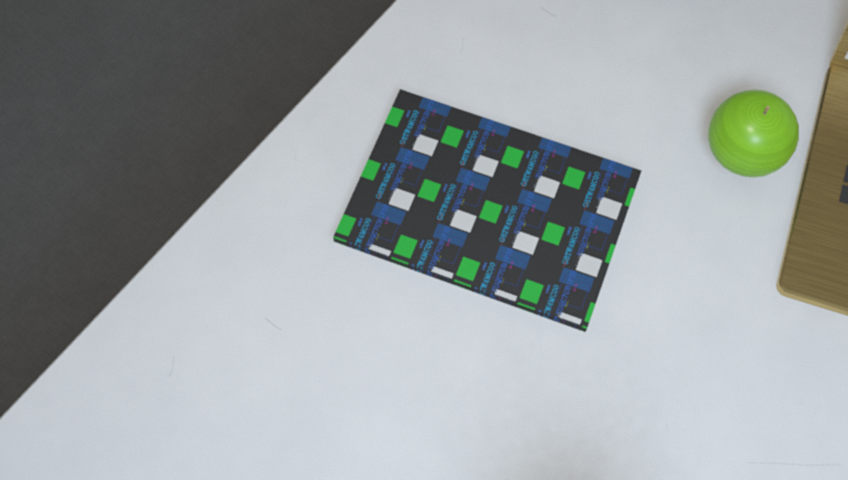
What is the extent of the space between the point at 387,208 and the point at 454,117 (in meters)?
0.100

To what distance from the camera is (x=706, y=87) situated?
98.3 cm

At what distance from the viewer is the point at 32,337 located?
5.083 feet

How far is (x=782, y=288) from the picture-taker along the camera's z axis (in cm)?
90.0

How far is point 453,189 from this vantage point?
3.061 ft

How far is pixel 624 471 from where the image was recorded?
0.854m

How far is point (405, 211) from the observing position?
92.5 cm

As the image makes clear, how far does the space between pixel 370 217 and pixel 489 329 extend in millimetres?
132

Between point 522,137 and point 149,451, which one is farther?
point 522,137

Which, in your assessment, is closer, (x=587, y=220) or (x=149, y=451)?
(x=149, y=451)

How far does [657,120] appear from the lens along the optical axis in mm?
970

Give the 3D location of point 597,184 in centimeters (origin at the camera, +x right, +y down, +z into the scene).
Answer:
(14.2, -4.5, 93.5)

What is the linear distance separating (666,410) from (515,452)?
0.395 feet

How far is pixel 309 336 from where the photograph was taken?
89.4 centimetres

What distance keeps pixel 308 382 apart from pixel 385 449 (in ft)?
0.260

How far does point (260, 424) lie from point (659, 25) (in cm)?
48.7

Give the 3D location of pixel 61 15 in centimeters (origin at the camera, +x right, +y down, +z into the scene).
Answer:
(-55.4, -34.3, 175.0)

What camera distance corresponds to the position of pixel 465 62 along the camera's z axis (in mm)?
992

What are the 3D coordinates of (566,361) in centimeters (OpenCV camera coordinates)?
(11.0, 9.4, 88.7)

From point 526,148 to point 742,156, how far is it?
172 mm
